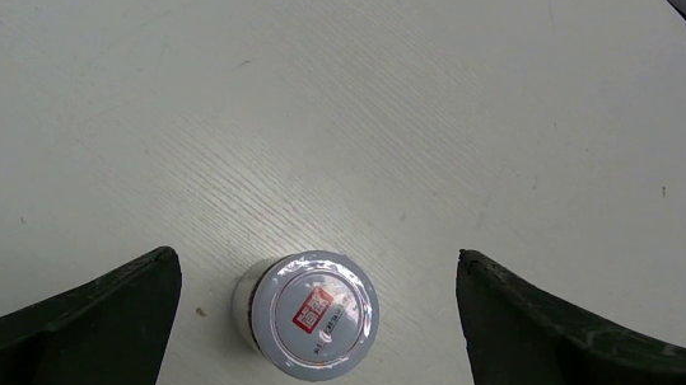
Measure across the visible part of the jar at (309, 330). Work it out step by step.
Real size ≈ 6.0 cm
Edges: (295, 255), (320, 381)
Apparent size = √((320 - 295)² + (381 - 255)²) = 128 px
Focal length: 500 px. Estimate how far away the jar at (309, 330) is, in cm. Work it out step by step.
Distance = focal length · real size / apparent size = 500 · 6.0 / 128 = 23.4 cm
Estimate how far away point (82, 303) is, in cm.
9.9
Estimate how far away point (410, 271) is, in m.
0.355
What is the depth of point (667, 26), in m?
0.473
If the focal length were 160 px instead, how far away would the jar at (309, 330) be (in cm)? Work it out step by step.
Distance = focal length · real size / apparent size = 160 · 6.0 / 128 = 7.5 cm
